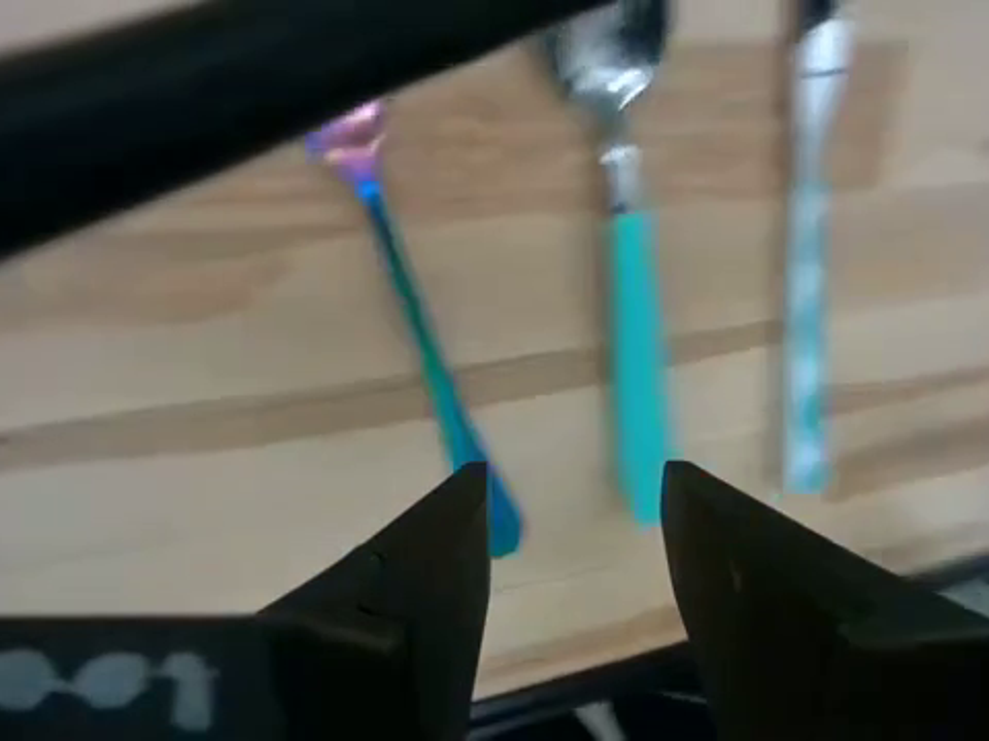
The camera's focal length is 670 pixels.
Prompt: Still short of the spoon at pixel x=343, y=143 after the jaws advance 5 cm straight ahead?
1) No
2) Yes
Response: 2)

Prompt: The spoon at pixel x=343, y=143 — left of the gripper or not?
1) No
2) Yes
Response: 2)

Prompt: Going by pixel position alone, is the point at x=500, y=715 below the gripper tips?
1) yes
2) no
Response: 1)

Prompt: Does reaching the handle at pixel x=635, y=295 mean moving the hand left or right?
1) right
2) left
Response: 1)

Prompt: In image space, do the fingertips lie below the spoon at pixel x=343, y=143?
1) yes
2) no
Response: 1)

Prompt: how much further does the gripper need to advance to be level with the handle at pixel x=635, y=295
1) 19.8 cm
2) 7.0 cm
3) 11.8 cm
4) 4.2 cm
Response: 3)

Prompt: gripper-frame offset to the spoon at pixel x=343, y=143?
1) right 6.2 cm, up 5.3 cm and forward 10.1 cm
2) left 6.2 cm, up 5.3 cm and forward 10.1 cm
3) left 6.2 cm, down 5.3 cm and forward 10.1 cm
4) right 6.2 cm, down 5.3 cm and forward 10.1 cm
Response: 2)

